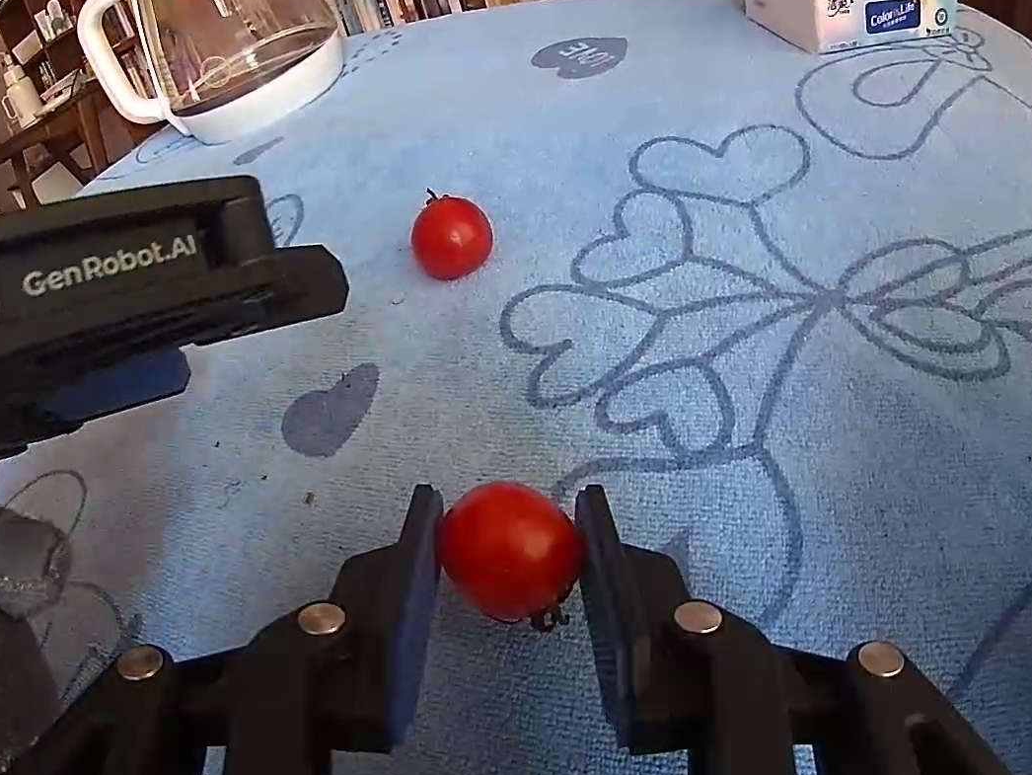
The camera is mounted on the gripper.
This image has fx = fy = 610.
### If a ripple spread out evenly in all directions from the camera, which object would it pass first, the small red cherry tomato at [507, 545] or the kettle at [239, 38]?
The small red cherry tomato.

### Sliding the small red cherry tomato at [507, 545] toward the kettle? Push it right or left, as the camera sees it?
Left.

### Two claims: the small red cherry tomato at [507, 545] is to the left of the kettle, or the small red cherry tomato at [507, 545] is to the right of the kettle, from the camera's view. Which direction appears in the false claim: left or right?
Left.

### Suppose two grippers wait at opposite side edges of the image. Which one, left or right, has the shorter reach to the blue cloth at [770, 278]?
Right.

### In OpenGL-style texture coordinates with v = 0 at the bottom of the image, which has the greater v, the kettle or the small red cherry tomato at [507, 545]?
The kettle.

### If the photo is trimmed a little at a time from the top, which of the kettle or the small red cherry tomato at [507, 545] gets cut off first?
The kettle.

